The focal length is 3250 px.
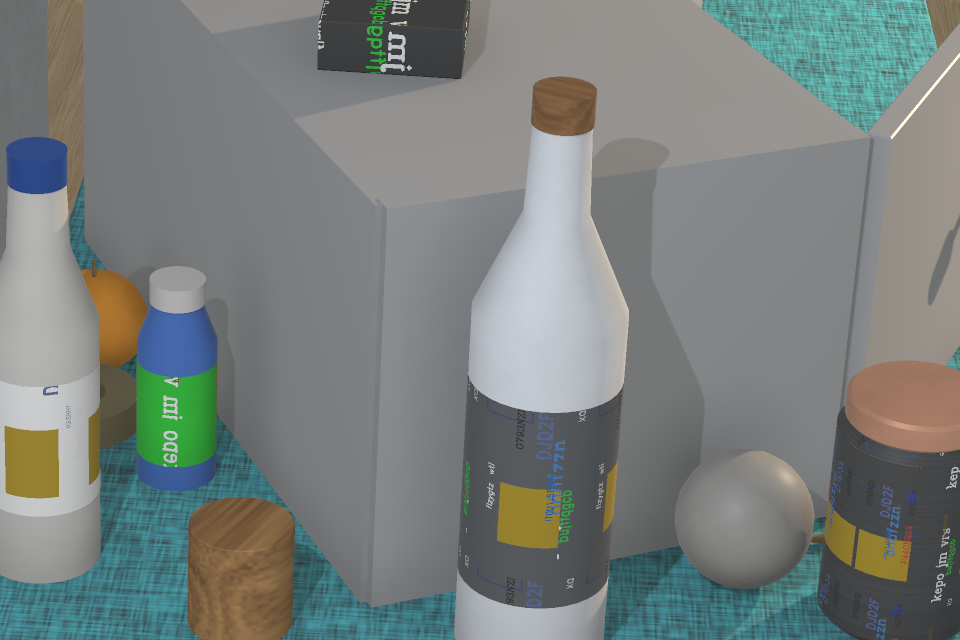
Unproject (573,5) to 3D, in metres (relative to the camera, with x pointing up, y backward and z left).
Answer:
(0.175, -1.807, -0.052)

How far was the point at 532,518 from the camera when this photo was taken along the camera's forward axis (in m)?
1.57

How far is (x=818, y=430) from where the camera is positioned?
1.74m

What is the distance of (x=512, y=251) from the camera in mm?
1538

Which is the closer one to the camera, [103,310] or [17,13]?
[103,310]

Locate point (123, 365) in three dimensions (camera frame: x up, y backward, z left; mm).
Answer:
(-26, -1882, 206)

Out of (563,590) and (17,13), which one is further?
(17,13)

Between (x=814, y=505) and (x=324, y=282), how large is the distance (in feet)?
1.01

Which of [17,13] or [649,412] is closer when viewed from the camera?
[649,412]

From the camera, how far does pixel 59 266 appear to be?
1605mm

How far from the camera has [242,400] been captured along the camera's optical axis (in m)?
1.79

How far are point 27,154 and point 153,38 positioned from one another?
0.27 metres

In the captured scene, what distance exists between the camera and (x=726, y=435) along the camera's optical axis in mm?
1713

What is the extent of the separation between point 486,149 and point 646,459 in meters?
0.19

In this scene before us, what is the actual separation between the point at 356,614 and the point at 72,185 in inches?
104.40

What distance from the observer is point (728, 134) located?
1.66 metres

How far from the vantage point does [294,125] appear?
1.65 m
